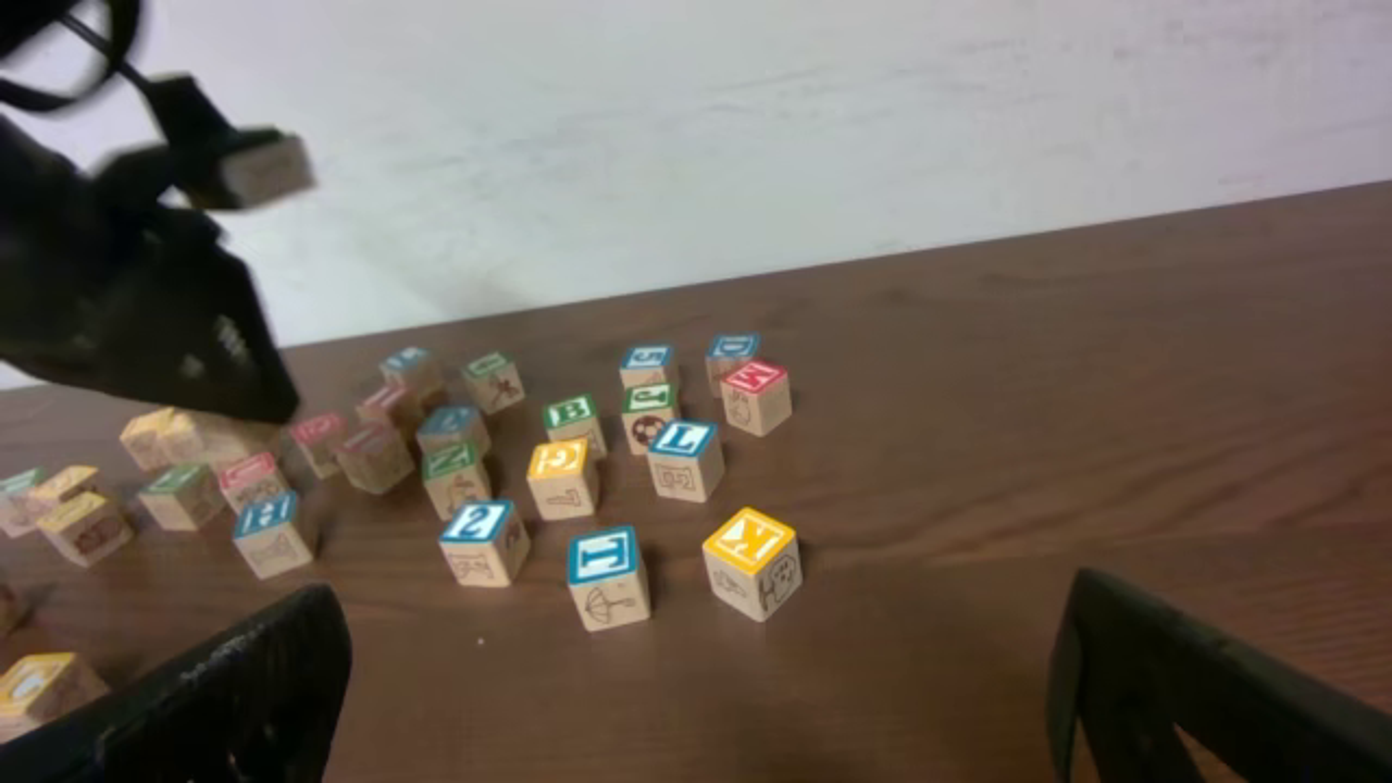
I'm curious how wide the yellow block seen at (751, 536) is. approximately 2.7 centimetres
Compute the depth of the yellow block seen at (751, 536) in camera coordinates. approximately 30.1 centimetres
